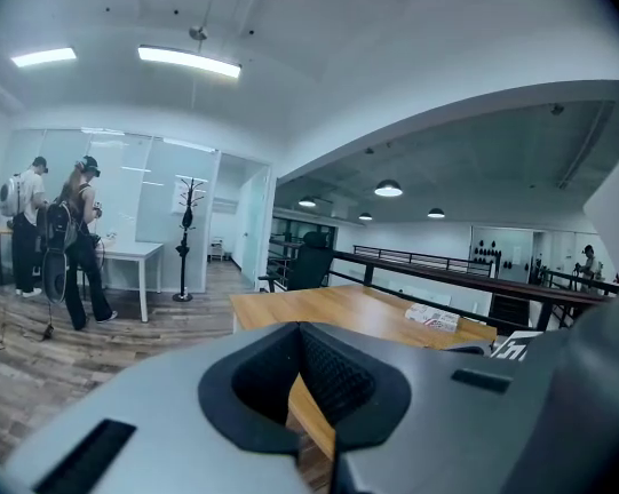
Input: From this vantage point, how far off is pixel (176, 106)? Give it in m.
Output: 2.06
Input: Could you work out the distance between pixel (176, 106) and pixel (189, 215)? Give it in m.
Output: 2.10
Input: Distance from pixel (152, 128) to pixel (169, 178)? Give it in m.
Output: 1.01
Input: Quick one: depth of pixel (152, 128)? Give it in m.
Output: 1.94
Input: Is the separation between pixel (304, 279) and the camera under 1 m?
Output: no
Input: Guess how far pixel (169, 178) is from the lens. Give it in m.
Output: 2.30
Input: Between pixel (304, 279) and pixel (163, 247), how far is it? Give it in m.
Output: 2.53
